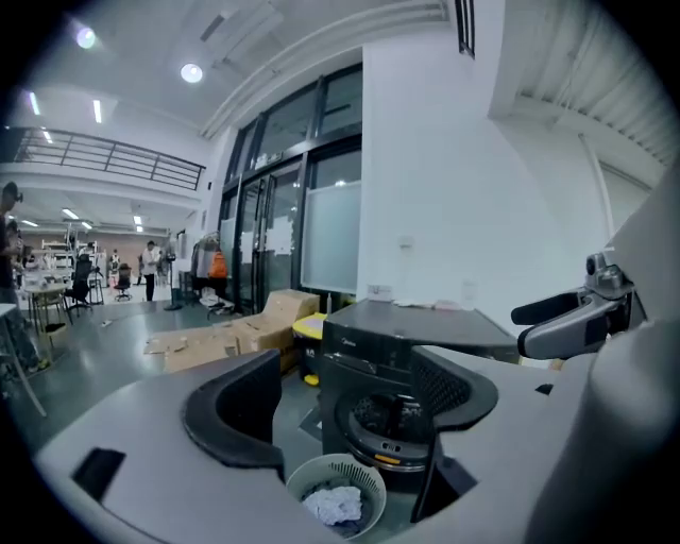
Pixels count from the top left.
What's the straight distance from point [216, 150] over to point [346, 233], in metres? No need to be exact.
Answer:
4.13
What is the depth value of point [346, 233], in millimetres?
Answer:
1681
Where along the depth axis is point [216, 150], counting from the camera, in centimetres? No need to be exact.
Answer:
274
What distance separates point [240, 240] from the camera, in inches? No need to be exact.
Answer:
100
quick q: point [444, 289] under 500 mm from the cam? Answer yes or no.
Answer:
No.
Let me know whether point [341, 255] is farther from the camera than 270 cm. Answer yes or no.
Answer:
No.
